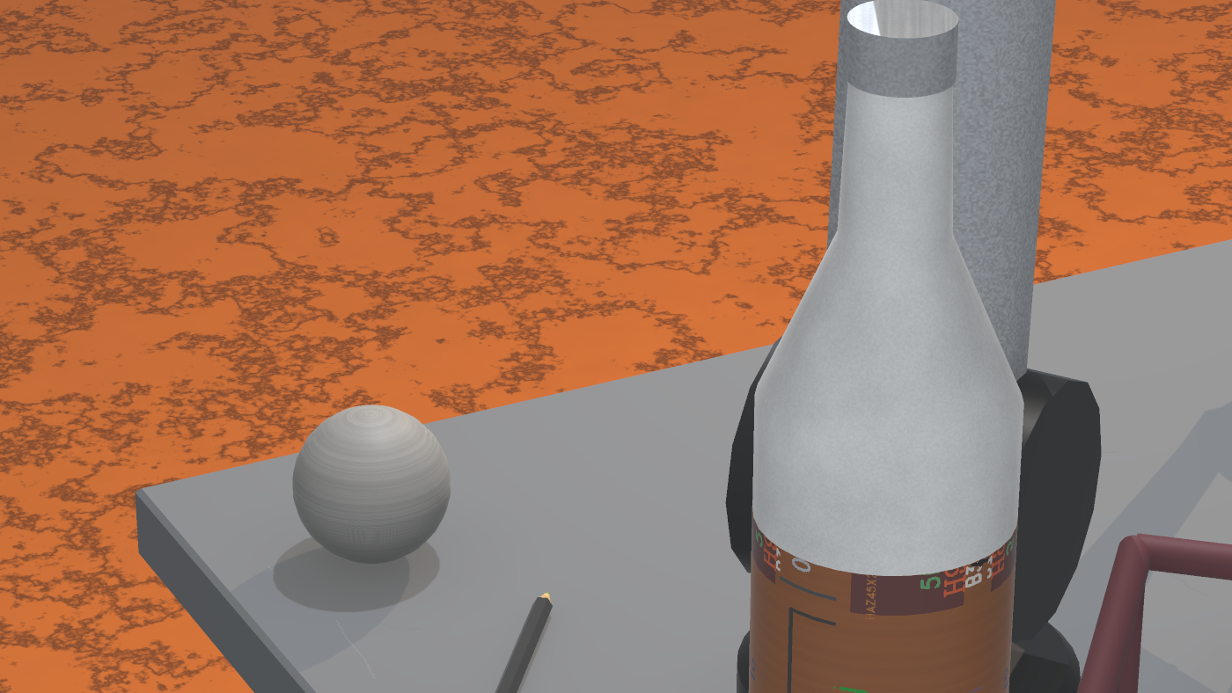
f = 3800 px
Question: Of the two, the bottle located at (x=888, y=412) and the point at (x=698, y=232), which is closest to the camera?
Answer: bottle located at (x=888, y=412)

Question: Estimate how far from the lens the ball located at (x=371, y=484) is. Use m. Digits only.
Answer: 1.34

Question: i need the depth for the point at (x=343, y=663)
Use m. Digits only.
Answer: 1.31

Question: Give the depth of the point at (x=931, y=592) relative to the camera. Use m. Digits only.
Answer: 1.06

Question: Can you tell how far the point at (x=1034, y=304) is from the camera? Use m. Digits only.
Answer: 1.57

